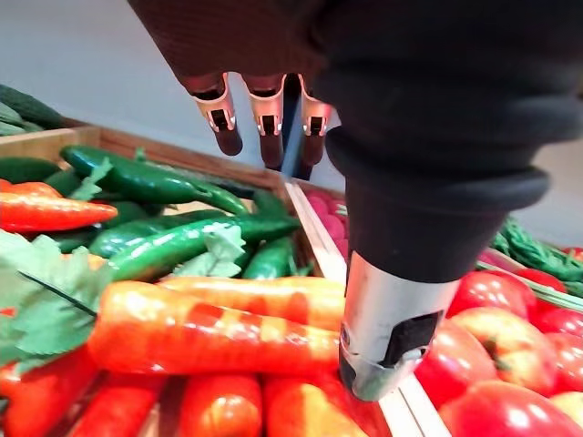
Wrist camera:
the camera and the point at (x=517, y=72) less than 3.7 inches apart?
yes

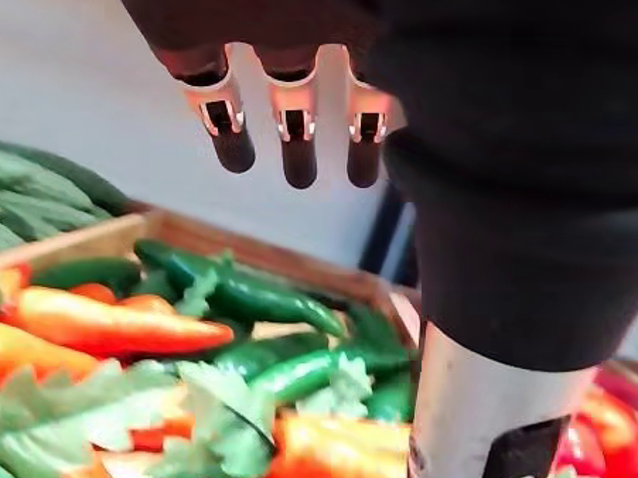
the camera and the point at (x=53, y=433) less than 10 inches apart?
yes

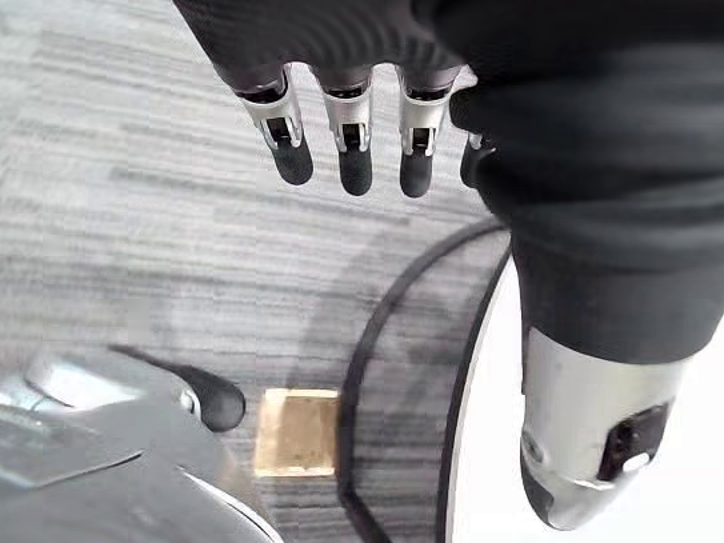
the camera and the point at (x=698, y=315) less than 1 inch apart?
no

